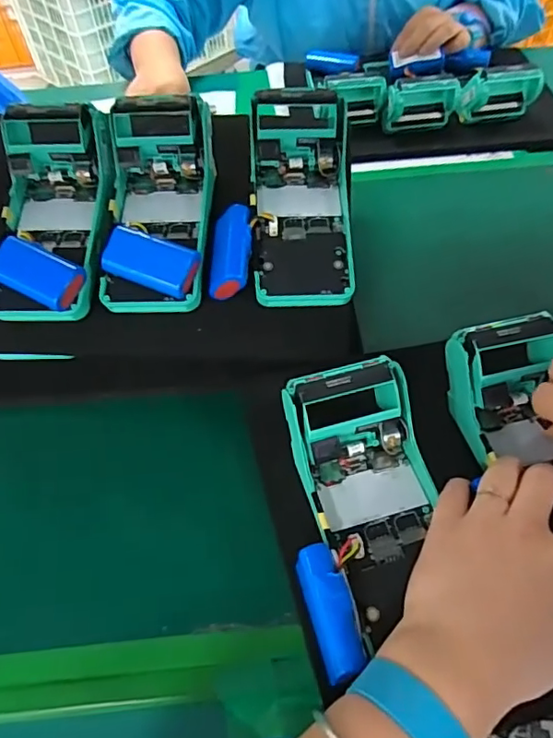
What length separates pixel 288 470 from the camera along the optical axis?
370 millimetres

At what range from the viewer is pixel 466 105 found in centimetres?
64.0

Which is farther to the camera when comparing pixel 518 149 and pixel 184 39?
pixel 184 39

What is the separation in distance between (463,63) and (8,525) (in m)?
0.743

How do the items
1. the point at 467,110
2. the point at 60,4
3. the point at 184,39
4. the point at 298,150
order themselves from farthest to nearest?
the point at 60,4 → the point at 184,39 → the point at 467,110 → the point at 298,150

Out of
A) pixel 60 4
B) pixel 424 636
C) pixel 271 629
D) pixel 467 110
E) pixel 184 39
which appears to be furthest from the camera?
pixel 60 4

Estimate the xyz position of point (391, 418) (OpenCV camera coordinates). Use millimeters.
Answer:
(72, 31, 341)

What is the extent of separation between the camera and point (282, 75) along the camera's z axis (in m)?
0.775

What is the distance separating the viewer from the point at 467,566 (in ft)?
0.910

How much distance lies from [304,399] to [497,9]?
718 millimetres

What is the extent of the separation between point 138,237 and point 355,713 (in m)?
0.324

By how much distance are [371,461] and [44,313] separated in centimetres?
26.0

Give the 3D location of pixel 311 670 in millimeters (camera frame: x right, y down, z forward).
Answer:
(19, 170, 307)

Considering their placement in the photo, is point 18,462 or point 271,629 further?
point 18,462

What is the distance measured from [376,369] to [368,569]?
0.394 feet

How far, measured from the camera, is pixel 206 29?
2.632 ft

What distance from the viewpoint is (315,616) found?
0.974 feet

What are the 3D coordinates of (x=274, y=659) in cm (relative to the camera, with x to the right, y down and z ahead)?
(-0.1, 16.5, 31.0)

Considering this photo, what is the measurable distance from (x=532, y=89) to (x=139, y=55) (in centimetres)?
50.0

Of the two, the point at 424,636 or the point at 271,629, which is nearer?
the point at 424,636

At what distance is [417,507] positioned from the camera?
0.342 m

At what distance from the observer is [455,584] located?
0.897 ft

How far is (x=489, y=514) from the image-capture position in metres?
0.294
